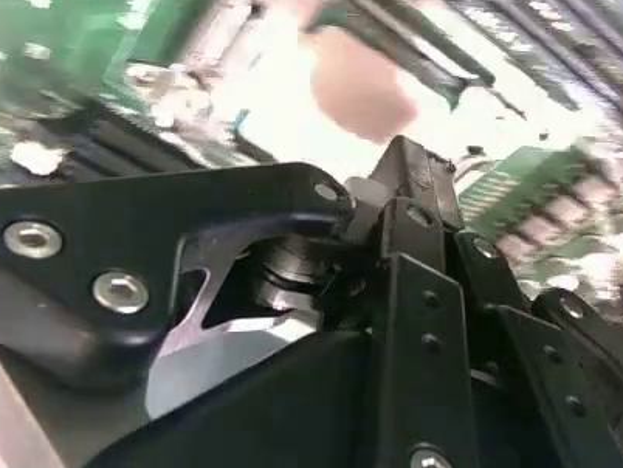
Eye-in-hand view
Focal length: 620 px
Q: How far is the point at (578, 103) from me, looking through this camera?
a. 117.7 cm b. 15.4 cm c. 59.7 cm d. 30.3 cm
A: b
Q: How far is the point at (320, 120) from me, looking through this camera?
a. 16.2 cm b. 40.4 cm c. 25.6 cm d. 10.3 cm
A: a
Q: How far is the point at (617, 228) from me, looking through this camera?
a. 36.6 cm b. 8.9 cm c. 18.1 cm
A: c
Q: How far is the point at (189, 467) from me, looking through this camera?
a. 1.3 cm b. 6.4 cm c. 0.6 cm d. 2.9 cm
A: b
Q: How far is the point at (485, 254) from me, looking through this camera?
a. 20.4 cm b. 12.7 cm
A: b
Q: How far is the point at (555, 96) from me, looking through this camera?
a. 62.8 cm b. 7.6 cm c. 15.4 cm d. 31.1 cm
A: c
